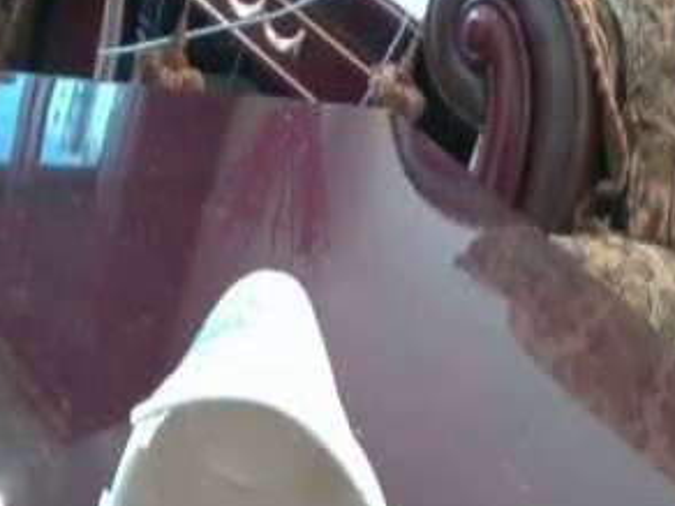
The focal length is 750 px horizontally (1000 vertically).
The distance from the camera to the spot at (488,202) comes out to 72.4 centimetres.
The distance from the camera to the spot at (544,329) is 54.4 centimetres.
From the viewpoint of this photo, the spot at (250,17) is 152.0 centimetres away.
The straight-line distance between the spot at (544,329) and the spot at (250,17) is 109.6 centimetres.
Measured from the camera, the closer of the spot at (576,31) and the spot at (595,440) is the spot at (595,440).
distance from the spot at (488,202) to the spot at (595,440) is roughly 30.3 centimetres
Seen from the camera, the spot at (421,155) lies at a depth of 73.2 centimetres.
